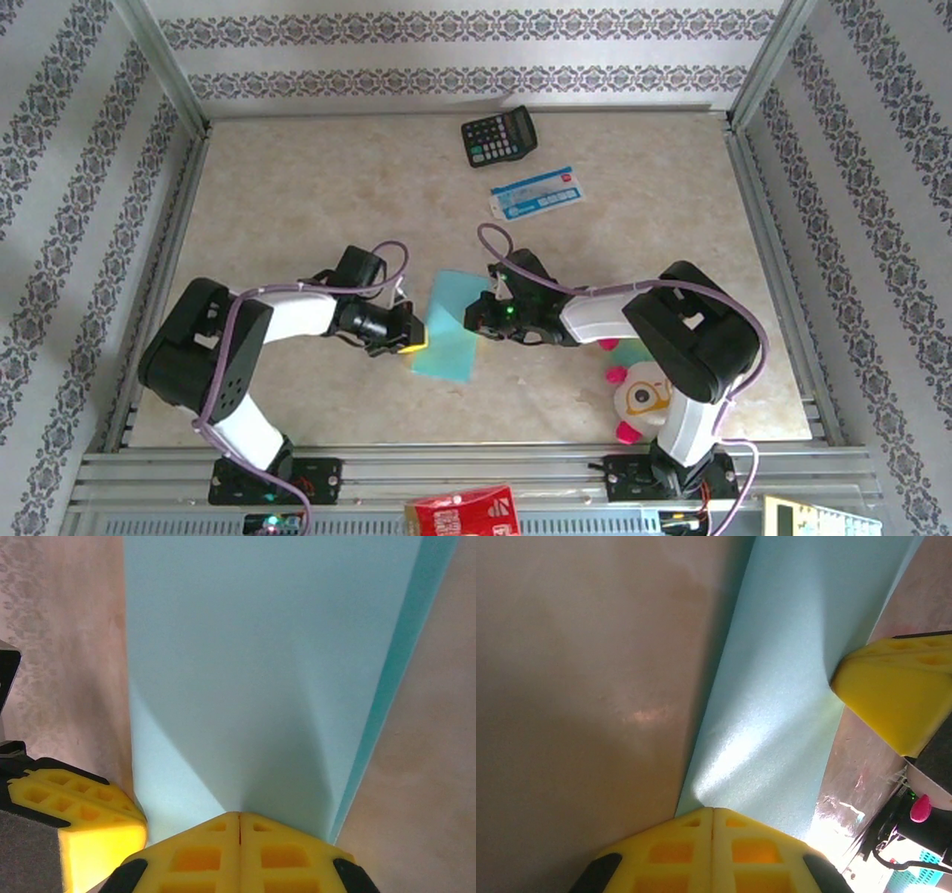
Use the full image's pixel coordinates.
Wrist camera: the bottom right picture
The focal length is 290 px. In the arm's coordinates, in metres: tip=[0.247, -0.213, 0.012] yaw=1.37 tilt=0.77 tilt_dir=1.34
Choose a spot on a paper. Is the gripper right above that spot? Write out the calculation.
Paper: at (781, 685)
Where the gripper would land: (706, 819)
Gap right in the picture ≈ 0.032 m
Gap up in the picture ≈ 0.039 m
Picture right, in the arm's axes = (cos(yaw), sin(yaw)) = (cos(1.37), sin(1.37)) = (0.199, 0.980)
Picture up, in the arm's axes = (-sin(yaw), cos(yaw)) = (-0.980, 0.199)
Move = gap right × picture right + gap up × picture up = 0.032 × (0.199, 0.980) + 0.039 × (-0.980, 0.199) = (-0.032, 0.039) m
Target = tip + move = (0.247, -0.213) + (-0.032, 0.039) = (0.215, -0.174) m
Length of the move = √((-0.032)² + 0.039²) = 0.050 m
Lined up (within 0.02 m)? 0.050 ≥ 0.02, so no
